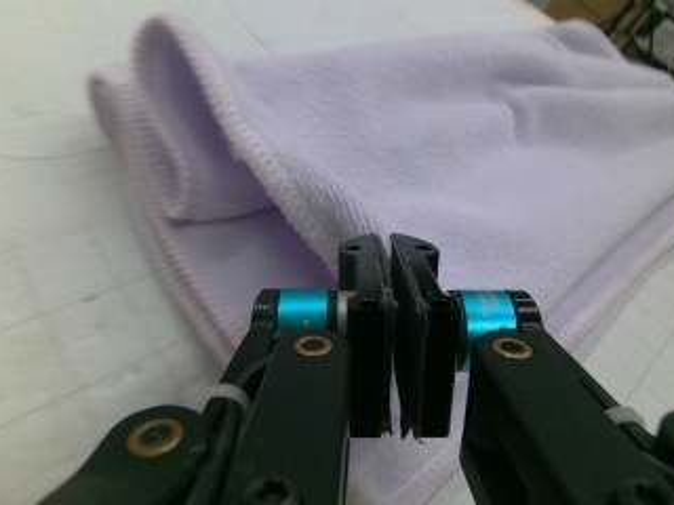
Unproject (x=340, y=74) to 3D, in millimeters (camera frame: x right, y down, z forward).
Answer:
(1, -68, 175)

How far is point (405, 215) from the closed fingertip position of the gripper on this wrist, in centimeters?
4.9

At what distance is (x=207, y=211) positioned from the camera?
134mm

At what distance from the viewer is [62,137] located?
160 mm

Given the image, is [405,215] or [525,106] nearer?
[405,215]

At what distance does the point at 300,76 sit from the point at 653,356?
175 millimetres

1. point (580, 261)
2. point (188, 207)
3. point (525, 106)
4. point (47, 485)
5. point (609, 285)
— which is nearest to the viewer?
point (47, 485)

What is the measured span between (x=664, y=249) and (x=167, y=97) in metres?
0.24

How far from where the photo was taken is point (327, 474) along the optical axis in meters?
0.05

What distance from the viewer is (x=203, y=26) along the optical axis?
0.777ft

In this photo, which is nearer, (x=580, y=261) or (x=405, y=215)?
(x=405, y=215)

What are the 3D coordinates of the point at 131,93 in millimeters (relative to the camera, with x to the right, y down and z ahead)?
(-55, -43, 122)

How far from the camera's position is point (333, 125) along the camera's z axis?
0.17m

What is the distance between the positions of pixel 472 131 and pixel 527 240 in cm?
5.6

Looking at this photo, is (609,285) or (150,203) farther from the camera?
(609,285)

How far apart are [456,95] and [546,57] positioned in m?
0.07

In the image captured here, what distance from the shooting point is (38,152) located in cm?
15.2

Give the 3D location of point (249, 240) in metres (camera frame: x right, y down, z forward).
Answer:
(-0.028, -0.004, 0.145)

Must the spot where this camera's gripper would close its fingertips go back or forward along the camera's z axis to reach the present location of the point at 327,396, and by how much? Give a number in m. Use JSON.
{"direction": "back", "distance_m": 0.054}

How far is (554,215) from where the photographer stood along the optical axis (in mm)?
190

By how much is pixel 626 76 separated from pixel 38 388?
33.7 cm

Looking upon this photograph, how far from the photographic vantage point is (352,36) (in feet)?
0.93

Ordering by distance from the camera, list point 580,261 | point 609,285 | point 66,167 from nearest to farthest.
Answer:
point 66,167
point 580,261
point 609,285

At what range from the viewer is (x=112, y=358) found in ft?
0.38

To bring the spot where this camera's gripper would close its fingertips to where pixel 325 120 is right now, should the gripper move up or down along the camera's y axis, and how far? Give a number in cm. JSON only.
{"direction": "up", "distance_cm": 5.5}

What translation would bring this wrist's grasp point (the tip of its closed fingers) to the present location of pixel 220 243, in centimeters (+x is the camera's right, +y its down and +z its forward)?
(-4.5, -1.0, 2.5)

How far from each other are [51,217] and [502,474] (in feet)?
0.45
